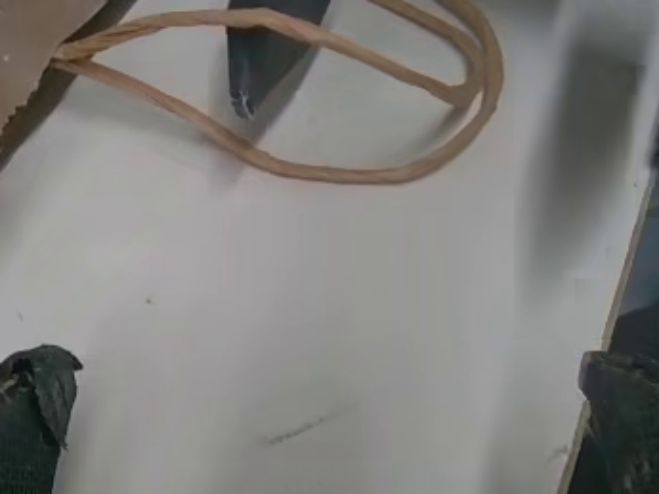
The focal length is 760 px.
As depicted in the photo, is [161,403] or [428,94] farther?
[428,94]

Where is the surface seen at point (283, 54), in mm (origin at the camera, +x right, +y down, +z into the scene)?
(-9, -38, 154)

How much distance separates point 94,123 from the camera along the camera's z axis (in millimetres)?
156

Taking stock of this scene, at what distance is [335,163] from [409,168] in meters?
0.015

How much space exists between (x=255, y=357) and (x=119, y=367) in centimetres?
2.3

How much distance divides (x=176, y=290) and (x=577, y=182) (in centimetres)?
8.5

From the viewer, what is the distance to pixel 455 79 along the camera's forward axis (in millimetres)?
177

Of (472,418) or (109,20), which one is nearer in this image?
(472,418)

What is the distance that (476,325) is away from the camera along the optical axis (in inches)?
5.44

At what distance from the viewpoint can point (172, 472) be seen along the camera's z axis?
4.53 inches

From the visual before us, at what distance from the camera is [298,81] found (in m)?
0.171

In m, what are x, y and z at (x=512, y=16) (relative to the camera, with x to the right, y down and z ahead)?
(0.043, -0.055, 0.189)

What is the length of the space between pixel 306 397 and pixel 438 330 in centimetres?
2.8

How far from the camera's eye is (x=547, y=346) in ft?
0.449

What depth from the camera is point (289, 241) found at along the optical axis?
0.145m

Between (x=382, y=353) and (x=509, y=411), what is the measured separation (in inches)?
0.92

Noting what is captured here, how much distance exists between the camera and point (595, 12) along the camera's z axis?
0.630 feet

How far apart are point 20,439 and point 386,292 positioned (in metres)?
0.076

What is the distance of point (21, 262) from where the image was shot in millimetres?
135

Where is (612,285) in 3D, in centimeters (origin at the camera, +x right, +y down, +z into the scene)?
(5.3, 0.8, 14.6)
